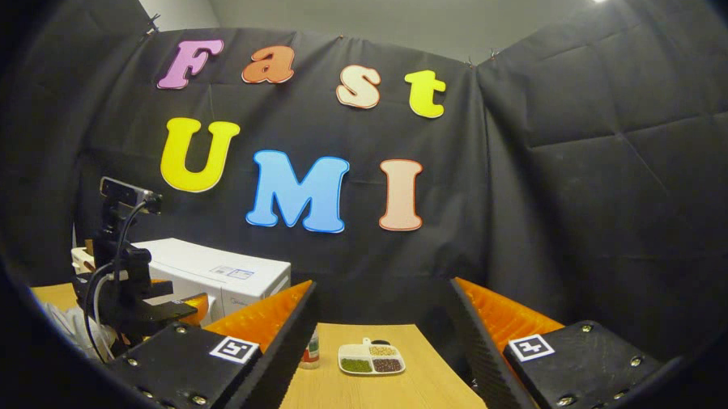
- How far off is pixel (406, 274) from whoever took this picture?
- Roughly 88.7 centimeters.
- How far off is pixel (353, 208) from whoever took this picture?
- Roughly 89.2 centimeters.
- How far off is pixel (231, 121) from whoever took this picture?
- Roughly 86.2 centimeters.
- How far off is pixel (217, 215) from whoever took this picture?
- Roughly 84.0 centimeters.
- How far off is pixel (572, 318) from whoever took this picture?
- Roughly 50.5 centimeters.
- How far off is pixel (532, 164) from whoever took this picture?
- Roughly 68.3 centimeters.
